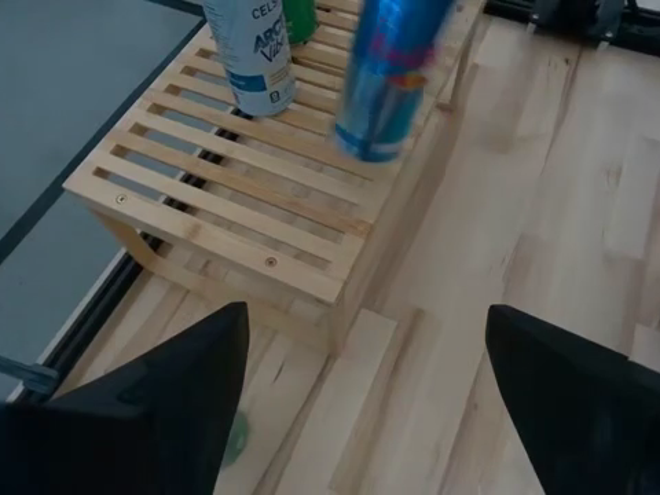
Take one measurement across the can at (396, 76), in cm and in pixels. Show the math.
Real size ≈ 4.6 cm
Edge pixels: (349, 61), (424, 86)
Size in the image = √((424 - 349)² + (86 - 61)²) = 79 px
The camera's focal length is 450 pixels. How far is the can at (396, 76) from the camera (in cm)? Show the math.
Depth = focal length × real size / size in the image = 450 × 4.6 / 79 = 26.2 cm
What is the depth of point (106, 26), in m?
2.10
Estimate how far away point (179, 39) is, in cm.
204.0
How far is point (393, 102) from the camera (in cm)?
26.5
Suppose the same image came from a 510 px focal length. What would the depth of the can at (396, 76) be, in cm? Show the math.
Depth = focal length × real size / size in the image = 510 × 4.6 / 79 = 29.7 cm
